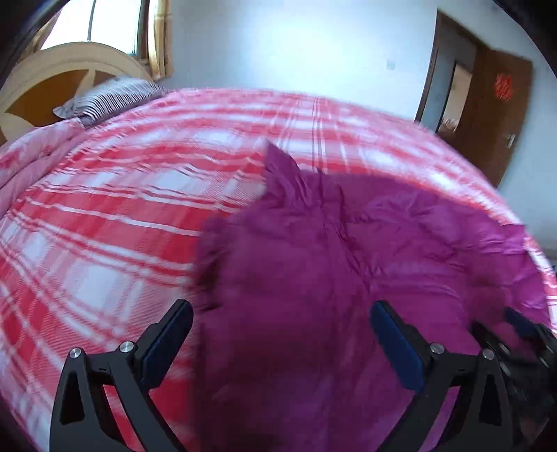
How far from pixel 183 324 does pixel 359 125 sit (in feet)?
2.061

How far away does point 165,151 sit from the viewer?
29.2cm

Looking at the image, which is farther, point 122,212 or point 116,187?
point 116,187

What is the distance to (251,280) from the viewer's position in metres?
0.142

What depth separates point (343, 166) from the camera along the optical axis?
30.8 cm

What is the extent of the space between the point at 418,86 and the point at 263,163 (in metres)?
2.246

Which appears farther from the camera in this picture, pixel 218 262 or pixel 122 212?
pixel 122 212

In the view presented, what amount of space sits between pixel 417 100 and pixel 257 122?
2101mm

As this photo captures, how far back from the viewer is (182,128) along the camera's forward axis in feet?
1.230

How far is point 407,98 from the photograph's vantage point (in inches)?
59.37

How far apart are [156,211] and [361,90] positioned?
2.097 m

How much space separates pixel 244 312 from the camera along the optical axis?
12.6 centimetres

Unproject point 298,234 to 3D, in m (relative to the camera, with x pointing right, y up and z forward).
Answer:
(0.014, 0.003, 0.175)

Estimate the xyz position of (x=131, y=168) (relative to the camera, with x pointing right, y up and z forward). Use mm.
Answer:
(-222, 104, 250)

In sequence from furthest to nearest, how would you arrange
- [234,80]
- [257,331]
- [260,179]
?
[234,80], [260,179], [257,331]

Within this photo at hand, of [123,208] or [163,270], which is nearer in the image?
[163,270]

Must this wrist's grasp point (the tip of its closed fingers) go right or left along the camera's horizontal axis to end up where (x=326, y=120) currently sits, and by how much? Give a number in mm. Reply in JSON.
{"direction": "right", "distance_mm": 123}

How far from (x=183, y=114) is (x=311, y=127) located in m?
0.352

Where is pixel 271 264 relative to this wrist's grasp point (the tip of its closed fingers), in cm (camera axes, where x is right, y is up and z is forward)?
(-0.7, 1.6, 2.1)

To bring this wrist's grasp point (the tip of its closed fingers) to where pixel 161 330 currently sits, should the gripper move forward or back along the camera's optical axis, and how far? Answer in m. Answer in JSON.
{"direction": "back", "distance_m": 0.057}

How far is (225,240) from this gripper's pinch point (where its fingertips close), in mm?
67

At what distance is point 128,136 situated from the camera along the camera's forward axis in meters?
0.357

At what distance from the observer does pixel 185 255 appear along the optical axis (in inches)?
6.28

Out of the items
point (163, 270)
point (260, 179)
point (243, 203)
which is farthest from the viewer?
point (260, 179)

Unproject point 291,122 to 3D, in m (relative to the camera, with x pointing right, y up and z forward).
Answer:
(0.025, 0.274, 0.454)

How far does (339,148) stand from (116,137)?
1.676 ft

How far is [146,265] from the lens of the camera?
5.74 inches
